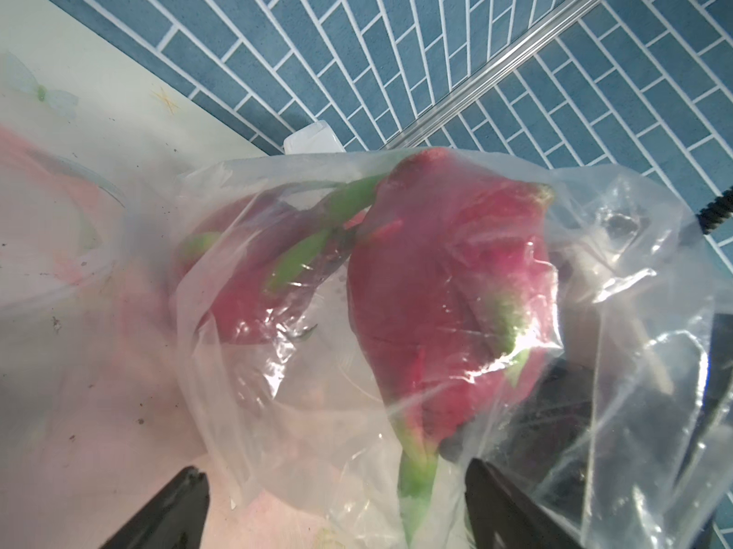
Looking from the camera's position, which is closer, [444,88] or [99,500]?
[99,500]

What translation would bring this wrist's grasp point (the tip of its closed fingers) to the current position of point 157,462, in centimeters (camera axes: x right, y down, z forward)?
(-10.2, 3.8, 5.7)

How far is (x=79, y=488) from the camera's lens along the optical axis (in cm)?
11.7

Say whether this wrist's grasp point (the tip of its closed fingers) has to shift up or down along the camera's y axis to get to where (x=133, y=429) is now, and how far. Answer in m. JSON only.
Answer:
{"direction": "down", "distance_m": 0.020}

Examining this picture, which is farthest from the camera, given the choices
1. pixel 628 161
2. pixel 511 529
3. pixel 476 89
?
pixel 476 89

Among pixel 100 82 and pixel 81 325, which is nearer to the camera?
pixel 81 325

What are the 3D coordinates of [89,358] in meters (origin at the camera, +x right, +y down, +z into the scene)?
(-0.146, 0.041, 0.146)

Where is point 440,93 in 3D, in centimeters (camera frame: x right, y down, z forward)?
(15.0, -35.4, 68.8)

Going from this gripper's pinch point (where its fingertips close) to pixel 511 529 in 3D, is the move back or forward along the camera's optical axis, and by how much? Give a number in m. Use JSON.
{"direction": "back", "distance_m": 0.022}

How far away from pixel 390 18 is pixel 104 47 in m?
0.37

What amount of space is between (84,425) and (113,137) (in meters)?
0.21

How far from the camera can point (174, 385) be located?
0.18m

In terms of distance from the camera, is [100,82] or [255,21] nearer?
[100,82]

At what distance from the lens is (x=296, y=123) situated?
54.5 cm

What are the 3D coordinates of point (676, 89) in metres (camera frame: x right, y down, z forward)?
(0.525, -0.295, 0.606)

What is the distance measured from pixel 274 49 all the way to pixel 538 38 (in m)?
0.54

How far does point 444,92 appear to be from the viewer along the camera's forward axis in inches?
27.35

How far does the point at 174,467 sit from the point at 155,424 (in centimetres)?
2.5

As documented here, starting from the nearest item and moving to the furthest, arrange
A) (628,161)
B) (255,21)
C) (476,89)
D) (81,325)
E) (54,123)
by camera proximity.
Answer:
(81,325), (54,123), (255,21), (628,161), (476,89)

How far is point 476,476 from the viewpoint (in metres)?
0.09

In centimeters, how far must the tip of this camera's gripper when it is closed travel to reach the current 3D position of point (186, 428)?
13.1

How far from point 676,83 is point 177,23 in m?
0.78

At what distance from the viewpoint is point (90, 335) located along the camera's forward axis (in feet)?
0.50

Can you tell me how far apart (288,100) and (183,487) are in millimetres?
532

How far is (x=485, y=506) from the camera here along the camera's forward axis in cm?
8.0

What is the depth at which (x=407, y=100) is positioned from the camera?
65.4 cm

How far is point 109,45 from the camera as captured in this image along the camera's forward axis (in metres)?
0.29
